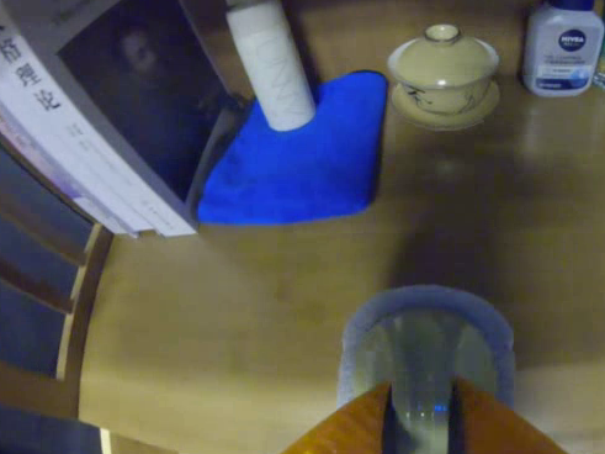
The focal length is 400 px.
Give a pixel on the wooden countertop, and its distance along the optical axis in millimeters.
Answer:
[587,211], 210 millimeters

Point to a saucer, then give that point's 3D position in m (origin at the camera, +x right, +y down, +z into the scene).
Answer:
(447, 122), at (0.106, -0.092, 0.276)

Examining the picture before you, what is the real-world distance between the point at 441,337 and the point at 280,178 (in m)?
0.19

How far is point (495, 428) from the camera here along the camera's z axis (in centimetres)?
9.0

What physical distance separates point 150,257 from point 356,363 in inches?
8.93

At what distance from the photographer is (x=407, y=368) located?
0.13 meters

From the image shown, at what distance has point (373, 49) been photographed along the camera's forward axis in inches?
11.92

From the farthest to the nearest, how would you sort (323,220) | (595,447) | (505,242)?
(323,220) > (505,242) > (595,447)

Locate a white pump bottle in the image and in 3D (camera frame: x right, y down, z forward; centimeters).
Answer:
(269,43), at (-3.4, -15.2, 26.5)

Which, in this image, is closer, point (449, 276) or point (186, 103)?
point (449, 276)

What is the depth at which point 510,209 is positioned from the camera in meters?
0.23

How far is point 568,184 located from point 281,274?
0.686ft

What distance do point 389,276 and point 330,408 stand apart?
0.10 m

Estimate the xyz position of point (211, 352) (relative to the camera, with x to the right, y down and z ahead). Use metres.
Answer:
(-0.066, 0.093, 0.250)

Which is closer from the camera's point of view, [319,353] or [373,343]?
[373,343]

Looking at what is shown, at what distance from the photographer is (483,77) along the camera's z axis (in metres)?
0.24

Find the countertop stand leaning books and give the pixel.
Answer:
(81,77)

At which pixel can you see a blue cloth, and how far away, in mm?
(298, 156), 298 mm

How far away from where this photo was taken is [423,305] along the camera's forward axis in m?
0.15

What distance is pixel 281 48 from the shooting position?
0.893ft

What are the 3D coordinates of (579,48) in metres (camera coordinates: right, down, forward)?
(0.197, -0.162, 0.218)

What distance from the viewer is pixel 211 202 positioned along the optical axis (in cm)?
29.8
